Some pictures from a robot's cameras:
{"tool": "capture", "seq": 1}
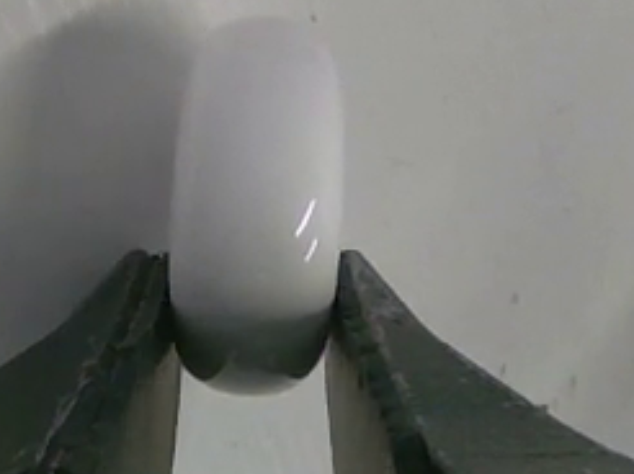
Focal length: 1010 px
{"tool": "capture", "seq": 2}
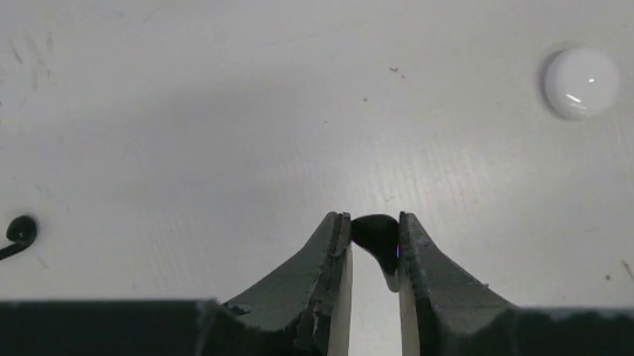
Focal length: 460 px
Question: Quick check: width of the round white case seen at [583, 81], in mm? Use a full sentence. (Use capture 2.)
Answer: The span of the round white case seen at [583, 81] from edge to edge is 50 millimetres.

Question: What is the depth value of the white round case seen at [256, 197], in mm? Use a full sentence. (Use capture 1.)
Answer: The distance from the camera to the white round case seen at [256, 197] is 112 millimetres.

